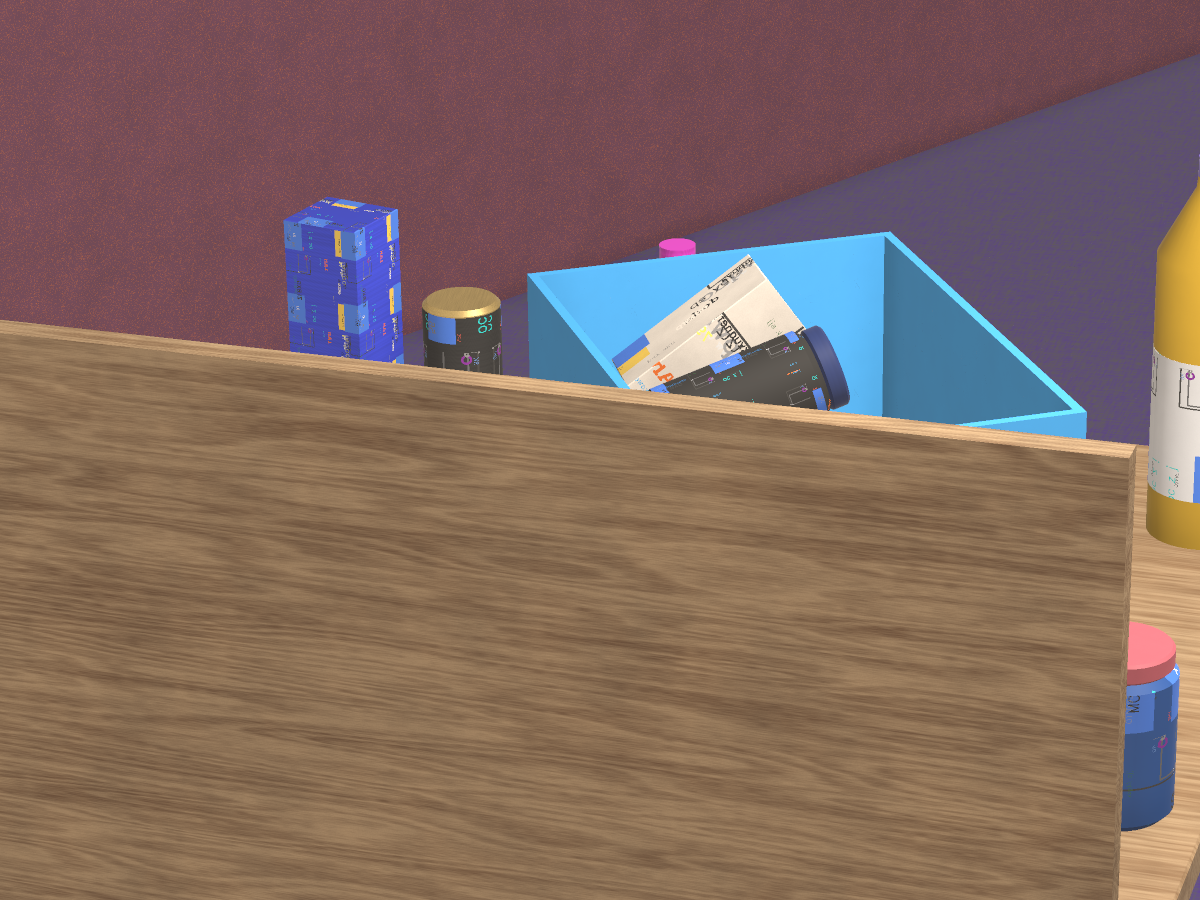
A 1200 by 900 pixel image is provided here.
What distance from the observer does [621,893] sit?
232.1 centimetres

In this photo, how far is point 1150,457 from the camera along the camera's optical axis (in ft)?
9.974

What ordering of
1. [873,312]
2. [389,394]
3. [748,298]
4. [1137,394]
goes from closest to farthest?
[389,394] < [748,298] < [873,312] < [1137,394]

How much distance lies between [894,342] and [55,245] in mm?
2645

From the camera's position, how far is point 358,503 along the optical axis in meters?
2.277

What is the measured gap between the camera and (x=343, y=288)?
3185 mm

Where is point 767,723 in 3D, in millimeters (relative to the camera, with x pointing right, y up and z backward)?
(97, -159, -2244)

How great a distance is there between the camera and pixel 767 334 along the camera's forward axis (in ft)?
9.427

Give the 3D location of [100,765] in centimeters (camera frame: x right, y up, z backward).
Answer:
(-31.2, -19.7, -241.1)

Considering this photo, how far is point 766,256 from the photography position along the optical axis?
9.981 feet

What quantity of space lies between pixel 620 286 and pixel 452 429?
2.602 feet

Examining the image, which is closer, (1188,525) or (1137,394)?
(1188,525)

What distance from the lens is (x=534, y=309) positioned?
298.9 centimetres

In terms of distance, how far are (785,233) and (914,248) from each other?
22.6 cm

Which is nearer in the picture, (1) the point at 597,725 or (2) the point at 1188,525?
(1) the point at 597,725

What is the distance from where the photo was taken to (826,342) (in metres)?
2.819

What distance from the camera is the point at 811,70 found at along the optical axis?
258.75 inches

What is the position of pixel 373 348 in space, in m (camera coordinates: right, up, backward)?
(-0.189, 0.085, -3.217)

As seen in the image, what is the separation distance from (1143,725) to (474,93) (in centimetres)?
356.9

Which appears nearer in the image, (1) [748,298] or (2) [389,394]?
(2) [389,394]

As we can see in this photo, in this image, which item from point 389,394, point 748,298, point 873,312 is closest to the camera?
point 389,394

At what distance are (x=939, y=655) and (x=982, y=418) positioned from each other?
73.1cm

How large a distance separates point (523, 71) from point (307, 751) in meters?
3.808
